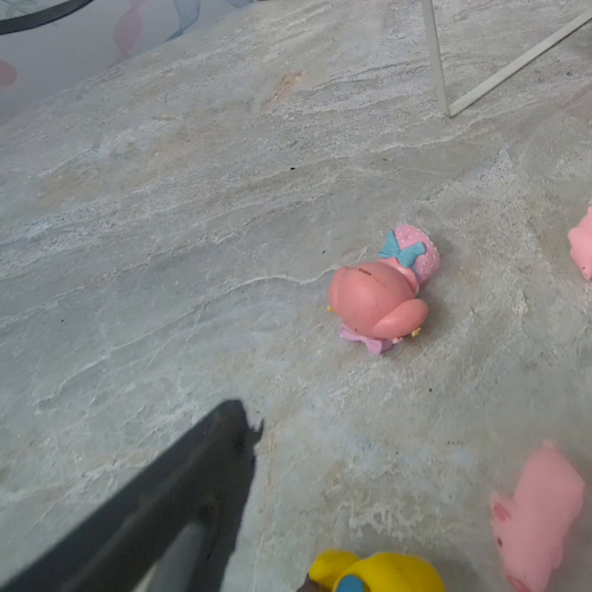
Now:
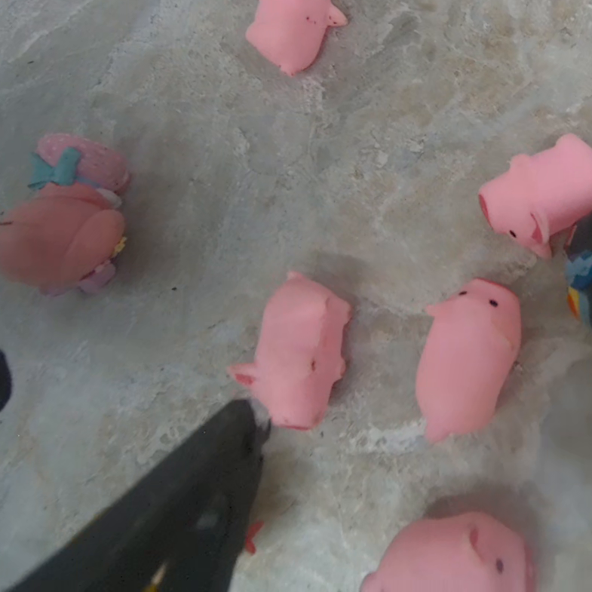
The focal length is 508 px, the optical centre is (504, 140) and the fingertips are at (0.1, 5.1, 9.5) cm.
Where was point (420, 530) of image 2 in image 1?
out of view
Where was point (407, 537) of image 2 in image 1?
out of view
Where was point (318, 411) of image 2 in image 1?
[543, 588]
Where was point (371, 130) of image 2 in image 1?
out of view
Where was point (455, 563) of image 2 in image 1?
out of view
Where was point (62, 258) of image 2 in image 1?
[380, 318]
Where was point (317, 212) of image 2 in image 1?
[569, 399]
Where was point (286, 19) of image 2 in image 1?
out of view
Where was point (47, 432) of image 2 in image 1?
[287, 445]
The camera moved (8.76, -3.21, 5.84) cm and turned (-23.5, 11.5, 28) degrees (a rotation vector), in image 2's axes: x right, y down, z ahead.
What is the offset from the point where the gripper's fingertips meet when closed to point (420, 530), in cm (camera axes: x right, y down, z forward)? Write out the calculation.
Match in image 1: out of view, so can't triangulate
Estimated depth ≈ 15.6 cm
Right of the camera ≈ -2.6 cm
Down from the camera ≈ 11.2 cm
From the fingertips = (right, down, depth) − fingertips = (-2.6, 11.2, 15.6) − (0.1, 5.1, 9.5) = (-2.7, 6.1, 6.1) cm
Is that point where the fingertips would close? no
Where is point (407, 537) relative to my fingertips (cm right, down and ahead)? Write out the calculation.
Match in image 1: out of view, so can't triangulate
Estimated depth ≈ 15.5 cm
Right of the camera ≈ -2.9 cm
Down from the camera ≈ 11.3 cm
From the fingertips = (right, down, depth) − fingertips = (-2.9, 11.3, 15.5) − (0.1, 5.1, 9.5) = (-3.0, 6.2, 6.0) cm
Is that point where the fingertips would close? no
